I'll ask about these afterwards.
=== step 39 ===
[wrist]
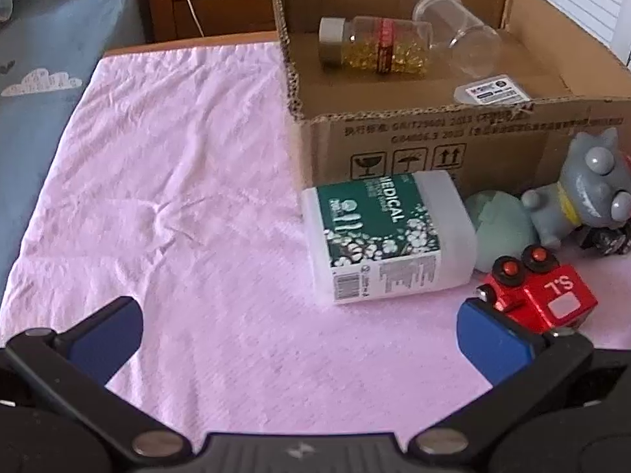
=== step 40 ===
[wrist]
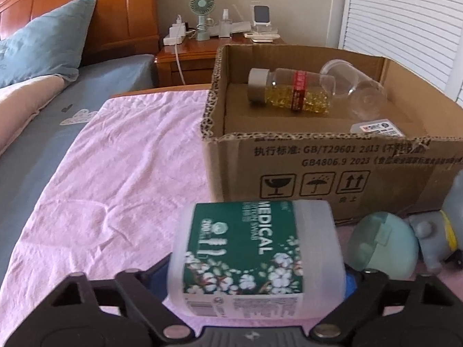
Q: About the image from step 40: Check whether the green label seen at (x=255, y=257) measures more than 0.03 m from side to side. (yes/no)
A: Yes
